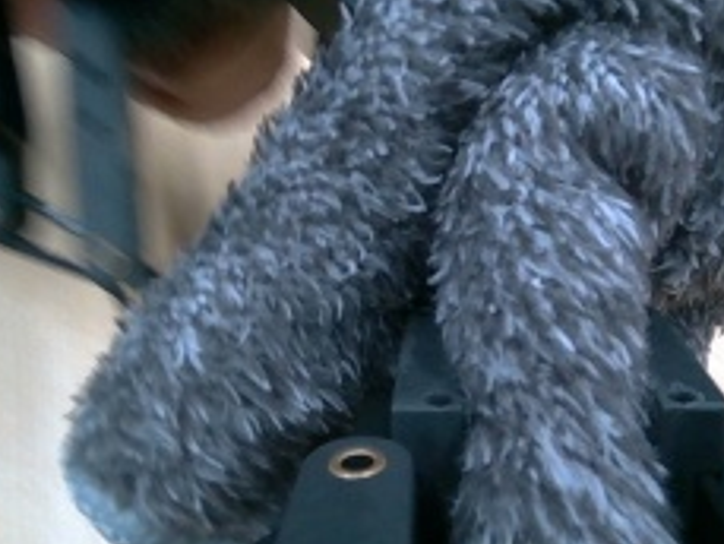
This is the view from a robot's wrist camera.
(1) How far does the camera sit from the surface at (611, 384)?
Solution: Roughly 6.8 centimetres
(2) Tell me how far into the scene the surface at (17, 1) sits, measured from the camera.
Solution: Roughly 14.7 centimetres
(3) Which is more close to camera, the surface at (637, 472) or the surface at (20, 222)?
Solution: The surface at (637, 472)
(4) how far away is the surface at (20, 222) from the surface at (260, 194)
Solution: Roughly 6.0 centimetres
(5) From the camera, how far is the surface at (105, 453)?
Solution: Roughly 9.4 centimetres
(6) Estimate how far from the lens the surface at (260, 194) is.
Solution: Roughly 9.0 centimetres
